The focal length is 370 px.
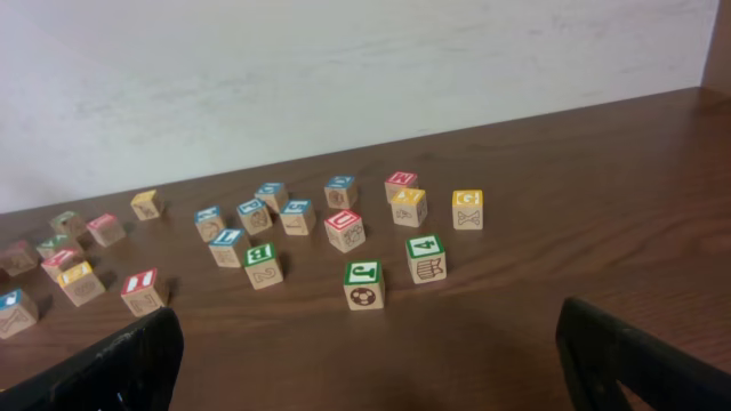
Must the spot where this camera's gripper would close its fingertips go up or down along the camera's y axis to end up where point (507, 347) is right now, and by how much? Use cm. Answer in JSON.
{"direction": "down", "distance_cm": 6.9}

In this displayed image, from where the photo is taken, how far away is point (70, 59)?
0.54m

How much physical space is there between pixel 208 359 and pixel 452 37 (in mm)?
516

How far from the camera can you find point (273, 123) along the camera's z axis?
1.962 feet

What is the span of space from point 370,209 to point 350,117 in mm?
208

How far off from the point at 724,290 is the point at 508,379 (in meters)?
0.18

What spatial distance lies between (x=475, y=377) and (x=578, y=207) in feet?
0.77

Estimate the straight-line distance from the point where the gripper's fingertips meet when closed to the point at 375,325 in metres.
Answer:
0.22

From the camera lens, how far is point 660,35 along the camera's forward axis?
55.9 cm

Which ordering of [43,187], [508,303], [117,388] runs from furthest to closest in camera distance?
1. [43,187]
2. [508,303]
3. [117,388]

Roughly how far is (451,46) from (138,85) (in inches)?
18.71

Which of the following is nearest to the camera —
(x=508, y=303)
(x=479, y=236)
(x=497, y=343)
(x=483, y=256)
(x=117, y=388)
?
(x=117, y=388)

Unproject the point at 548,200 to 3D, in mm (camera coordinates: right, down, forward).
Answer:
(206, -4, 407)

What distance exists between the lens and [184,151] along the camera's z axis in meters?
0.61

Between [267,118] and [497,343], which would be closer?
[497,343]

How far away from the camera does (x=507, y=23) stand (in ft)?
1.77

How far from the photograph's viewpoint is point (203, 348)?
1.033 feet

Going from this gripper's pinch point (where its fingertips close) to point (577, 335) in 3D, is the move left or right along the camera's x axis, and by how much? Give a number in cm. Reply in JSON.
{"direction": "right", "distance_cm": 5.0}

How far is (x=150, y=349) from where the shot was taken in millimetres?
79

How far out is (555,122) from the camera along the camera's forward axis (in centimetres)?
57.5

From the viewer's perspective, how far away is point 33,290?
1.427ft

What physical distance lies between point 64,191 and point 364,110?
54.3 centimetres

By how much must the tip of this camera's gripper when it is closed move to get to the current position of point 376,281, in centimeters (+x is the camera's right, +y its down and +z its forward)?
(1.2, 2.9, 21.1)

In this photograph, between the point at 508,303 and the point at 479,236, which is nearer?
the point at 508,303

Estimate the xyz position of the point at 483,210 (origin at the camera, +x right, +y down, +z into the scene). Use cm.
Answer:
(13.5, 0.8, 41.2)

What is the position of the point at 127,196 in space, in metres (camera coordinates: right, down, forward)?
(-0.398, -0.012, 0.625)

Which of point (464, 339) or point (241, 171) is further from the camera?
point (241, 171)
